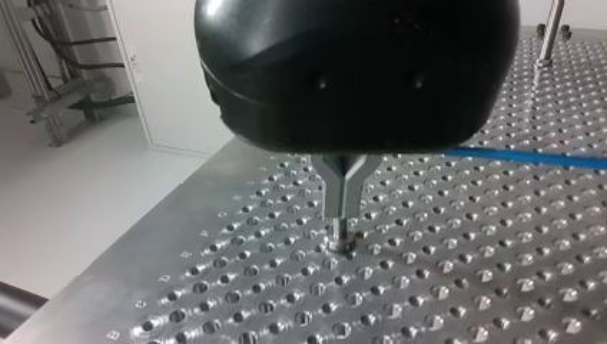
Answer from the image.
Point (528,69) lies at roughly 48 centimetres from the camera.
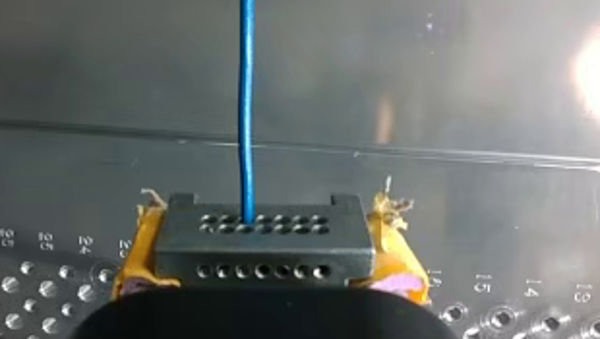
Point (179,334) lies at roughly 8 centimetres from the camera.
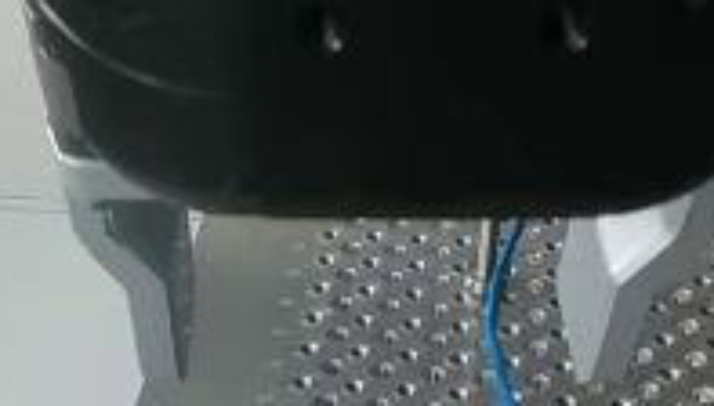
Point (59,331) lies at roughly 148 centimetres from the camera.
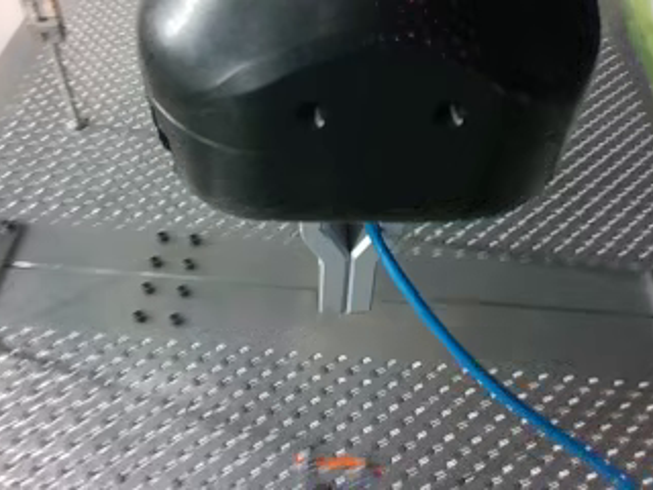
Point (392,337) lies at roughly 52 centimetres from the camera.
